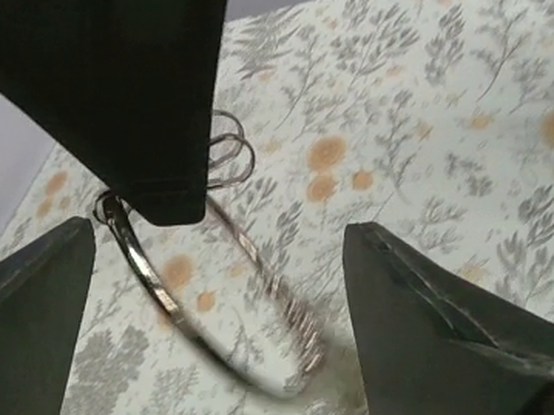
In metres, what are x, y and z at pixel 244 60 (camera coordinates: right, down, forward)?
(-0.040, -0.180, 0.724)

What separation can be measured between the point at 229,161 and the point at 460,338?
554mm

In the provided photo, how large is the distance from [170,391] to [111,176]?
410 mm

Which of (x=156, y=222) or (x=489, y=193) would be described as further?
(x=489, y=193)

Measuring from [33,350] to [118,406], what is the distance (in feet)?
1.465

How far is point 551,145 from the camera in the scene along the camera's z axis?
0.455 m

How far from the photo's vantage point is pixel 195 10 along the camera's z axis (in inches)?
4.22

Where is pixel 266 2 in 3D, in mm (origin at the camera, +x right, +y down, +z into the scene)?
(-15, -279, 799)

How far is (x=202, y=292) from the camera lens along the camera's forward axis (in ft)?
1.780

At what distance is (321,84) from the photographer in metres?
0.625

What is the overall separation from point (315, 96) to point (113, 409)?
354 millimetres

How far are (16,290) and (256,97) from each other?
1.933 ft

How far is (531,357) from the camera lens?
73 millimetres

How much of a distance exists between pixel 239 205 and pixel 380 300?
465 mm

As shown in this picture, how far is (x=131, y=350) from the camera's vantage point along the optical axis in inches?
21.40

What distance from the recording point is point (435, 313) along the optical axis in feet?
0.302

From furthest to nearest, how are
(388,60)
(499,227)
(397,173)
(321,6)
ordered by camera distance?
(321,6)
(388,60)
(397,173)
(499,227)

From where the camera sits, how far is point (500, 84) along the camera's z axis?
0.509 meters

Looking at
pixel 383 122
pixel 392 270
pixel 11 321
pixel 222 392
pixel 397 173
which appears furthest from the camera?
pixel 383 122

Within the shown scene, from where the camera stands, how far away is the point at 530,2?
0.545m

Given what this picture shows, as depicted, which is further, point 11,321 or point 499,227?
point 499,227

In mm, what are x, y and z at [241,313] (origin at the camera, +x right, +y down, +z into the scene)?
(-30, 88, 507)

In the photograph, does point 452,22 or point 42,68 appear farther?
point 452,22
